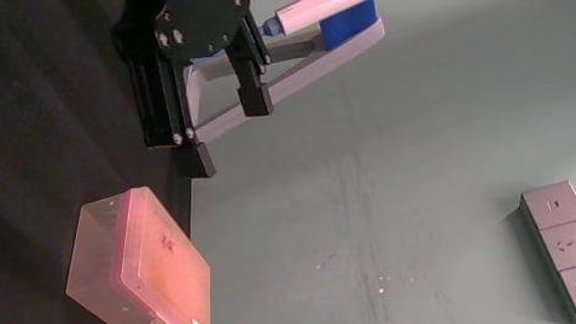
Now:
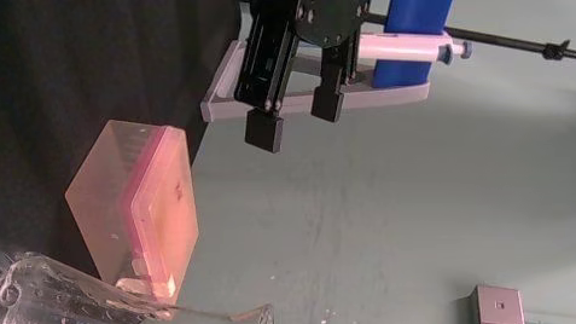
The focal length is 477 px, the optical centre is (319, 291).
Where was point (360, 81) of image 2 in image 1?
[312, 50]
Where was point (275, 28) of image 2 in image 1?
[152, 71]
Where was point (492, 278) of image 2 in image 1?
[536, 179]
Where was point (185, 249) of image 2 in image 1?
[201, 289]
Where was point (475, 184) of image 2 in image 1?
[485, 90]
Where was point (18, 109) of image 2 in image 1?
out of view
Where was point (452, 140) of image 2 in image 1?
[445, 56]
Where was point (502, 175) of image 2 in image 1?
[511, 68]
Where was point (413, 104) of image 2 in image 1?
[393, 37]
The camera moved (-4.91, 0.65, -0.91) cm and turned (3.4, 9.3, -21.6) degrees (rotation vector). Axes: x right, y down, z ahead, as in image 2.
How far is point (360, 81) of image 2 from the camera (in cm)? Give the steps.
Match in image 1: (312, 50)
Lens distortion: small
Corrected for the turn = (312, 50) rotated by (-3.4, -9.3, 21.6) degrees = (319, 84)
Parallax in x = 319 − 360 = -41 px
Pixels from centre = 319 − 319 = 0 px
Depth = (focal length × move right − pixels from centre × move ahead) ÷ parallax = (477 × (-4.91) − 0 × (-0.91)) ÷ (-41) = (-2342.07 − 0) ÷ (-41) = -2342.07 ÷ (-41) = 57.1 cm
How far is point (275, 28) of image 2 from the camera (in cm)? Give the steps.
Match in image 1: (152, 71)
Lens distortion: small
Corrected for the turn = (152, 71) rotated by (-3.4, -9.3, 21.6) degrees = (161, 31)
Parallax in x = 161 − 275 = -114 px
Pixels from centre = 161 − 319 = -158 px
Depth = (focal length × move right − pixels from centre × move ahead) ÷ parallax = (477 × (-4.91) − (-158) × (-0.91)) ÷ (-114) = (-2342.07 − 143.78) ÷ (-114) = -2485.85 ÷ (-114) = 21.8 cm
